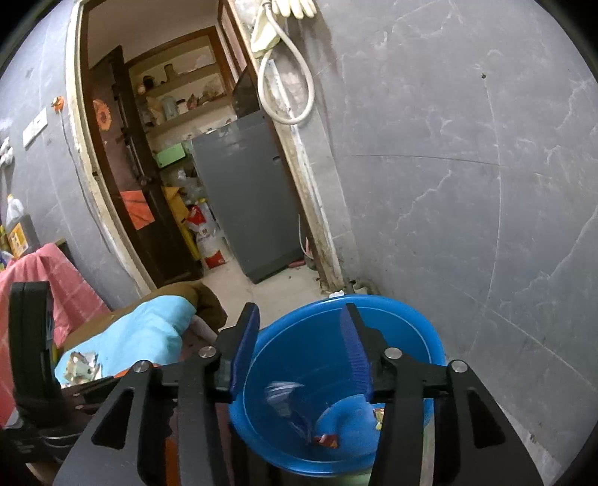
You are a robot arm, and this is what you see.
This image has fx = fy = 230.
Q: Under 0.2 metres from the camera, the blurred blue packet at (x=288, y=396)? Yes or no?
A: No.
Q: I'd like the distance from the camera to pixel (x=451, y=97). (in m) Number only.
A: 0.256
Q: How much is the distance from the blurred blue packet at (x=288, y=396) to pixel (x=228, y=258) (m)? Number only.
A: 1.472
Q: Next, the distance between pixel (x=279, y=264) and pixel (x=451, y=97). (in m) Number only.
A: 1.166
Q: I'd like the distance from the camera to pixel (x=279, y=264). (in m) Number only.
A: 1.311
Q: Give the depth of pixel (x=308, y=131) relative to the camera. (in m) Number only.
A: 0.724
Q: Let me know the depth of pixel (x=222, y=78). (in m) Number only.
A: 1.564
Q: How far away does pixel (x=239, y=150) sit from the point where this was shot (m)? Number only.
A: 1.025
